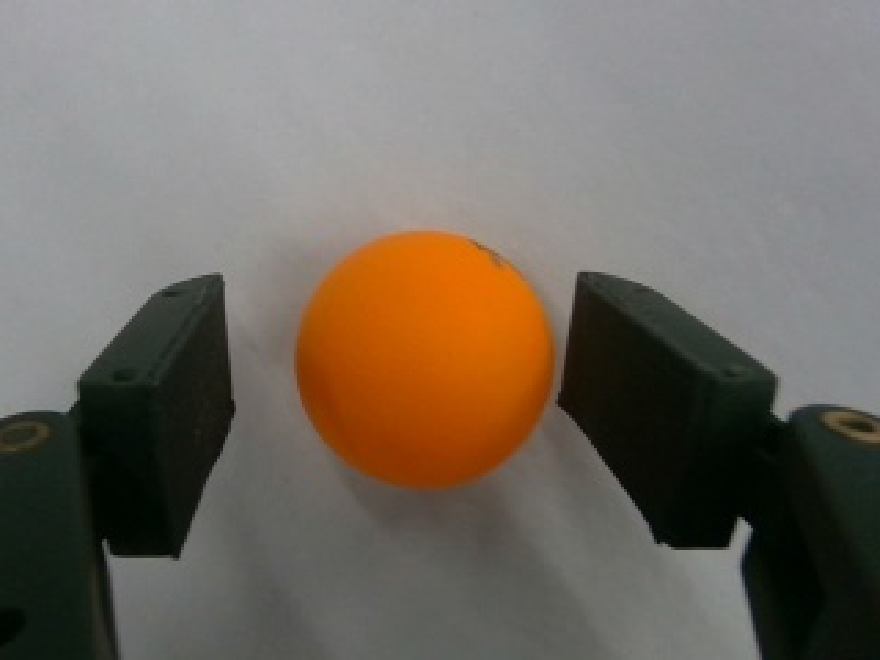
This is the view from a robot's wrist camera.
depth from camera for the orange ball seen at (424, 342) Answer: 84 mm
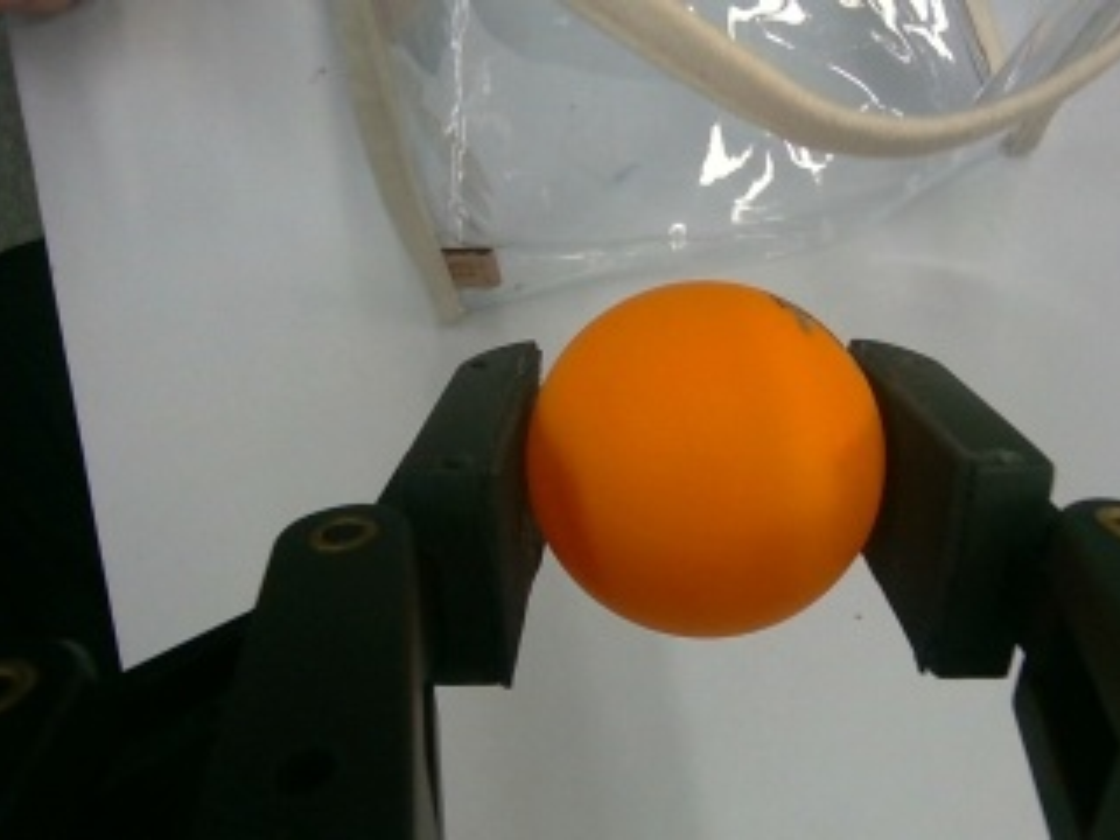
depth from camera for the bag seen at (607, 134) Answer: 315 mm
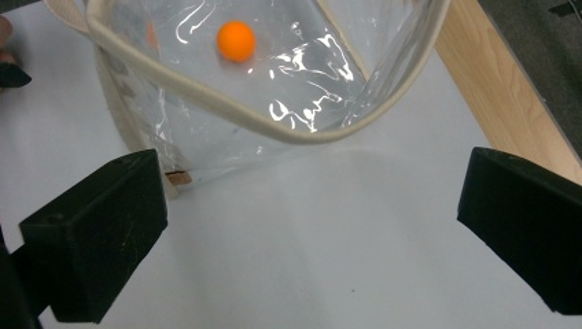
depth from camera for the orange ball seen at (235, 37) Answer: 306 mm
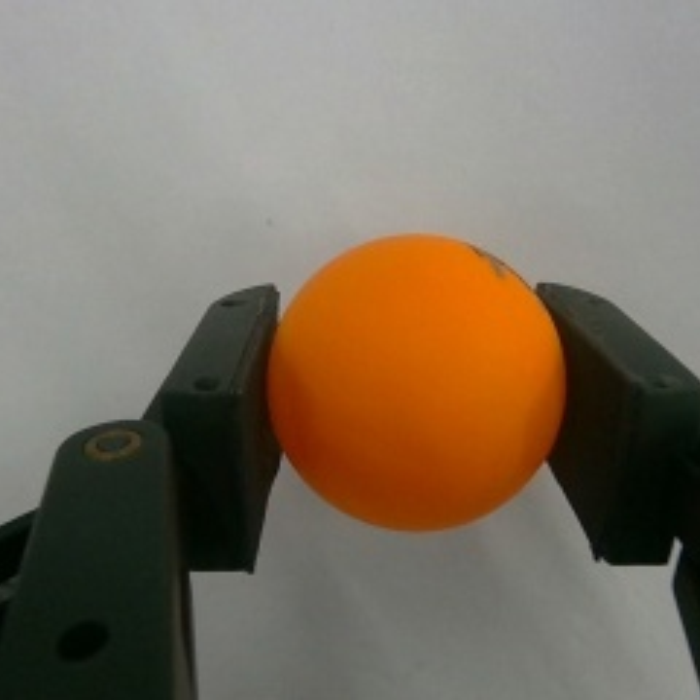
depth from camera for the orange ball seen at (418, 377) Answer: 83 mm
